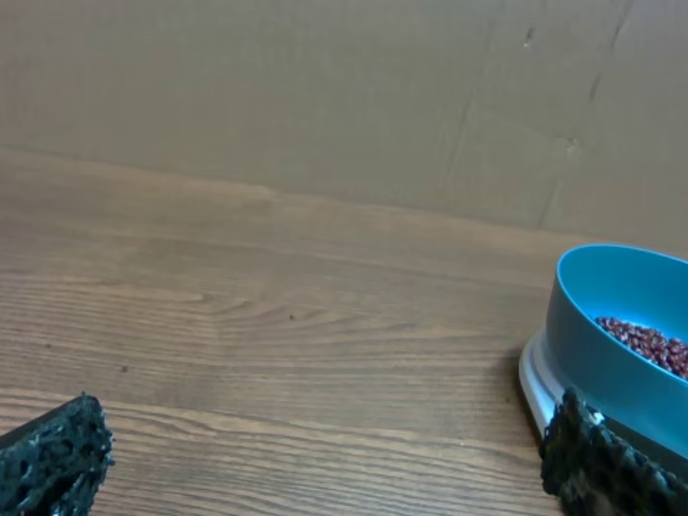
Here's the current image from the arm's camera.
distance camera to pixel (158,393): 12 in
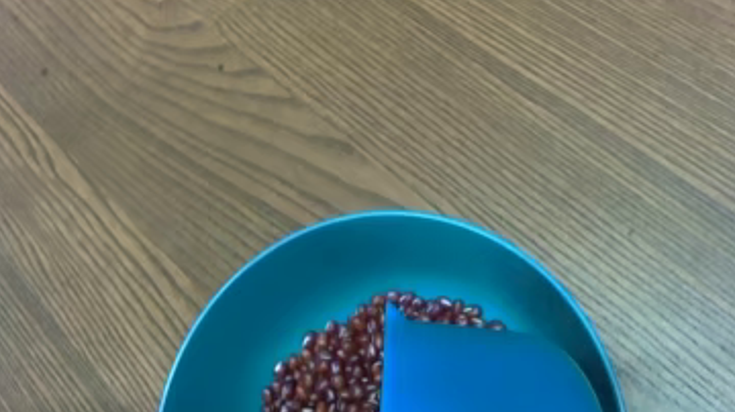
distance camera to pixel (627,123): 13 in
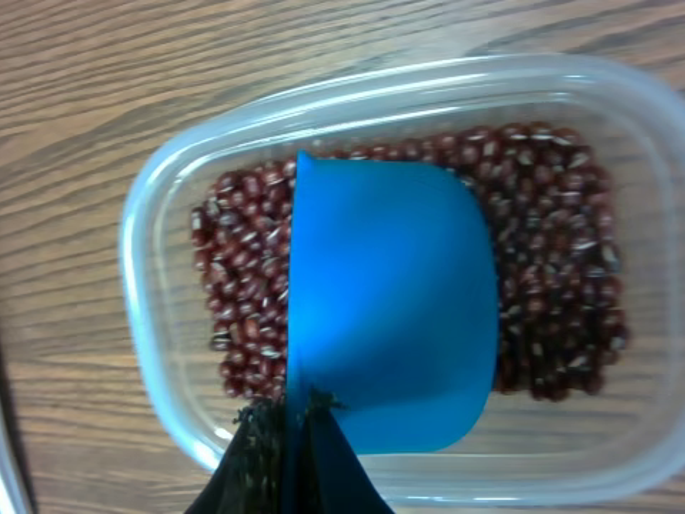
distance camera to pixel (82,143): 8 in
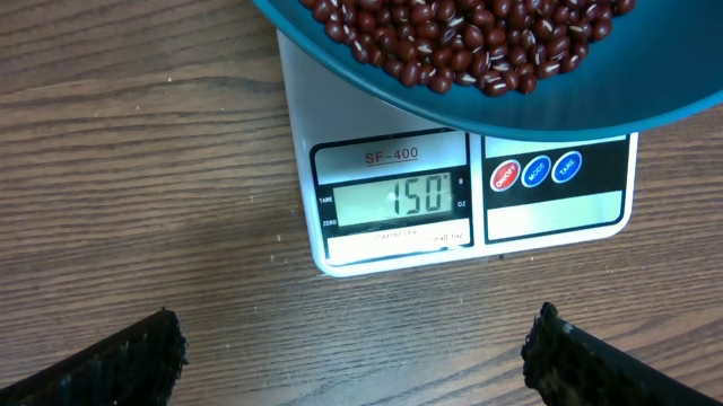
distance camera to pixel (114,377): 3 in
